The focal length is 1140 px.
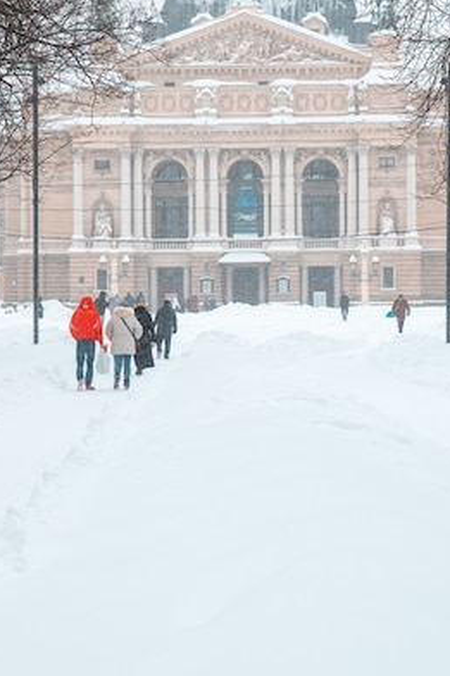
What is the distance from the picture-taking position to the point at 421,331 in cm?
4370

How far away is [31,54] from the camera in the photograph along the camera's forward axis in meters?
14.5

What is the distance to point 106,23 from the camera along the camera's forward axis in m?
18.3

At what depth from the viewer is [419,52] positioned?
18957 mm

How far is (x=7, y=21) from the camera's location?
14269mm

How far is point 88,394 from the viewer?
20.2 m

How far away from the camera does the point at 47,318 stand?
5617cm

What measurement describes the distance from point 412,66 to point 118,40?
21.4ft

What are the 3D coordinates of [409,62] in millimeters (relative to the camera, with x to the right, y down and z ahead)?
(3126, -4660, 19150)

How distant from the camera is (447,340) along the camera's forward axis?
3146cm

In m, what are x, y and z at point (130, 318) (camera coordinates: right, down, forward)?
(-1.78, -0.38, 21.47)

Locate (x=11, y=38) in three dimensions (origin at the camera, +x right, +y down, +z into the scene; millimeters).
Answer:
(-2933, -4104, 15558)

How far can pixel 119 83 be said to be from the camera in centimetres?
2018
